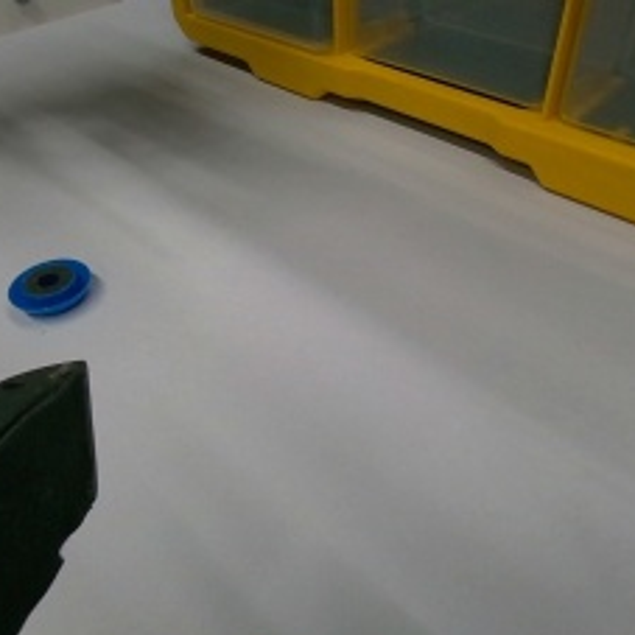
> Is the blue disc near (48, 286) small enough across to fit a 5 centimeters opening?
Yep.
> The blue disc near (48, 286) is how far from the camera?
8.7 inches.
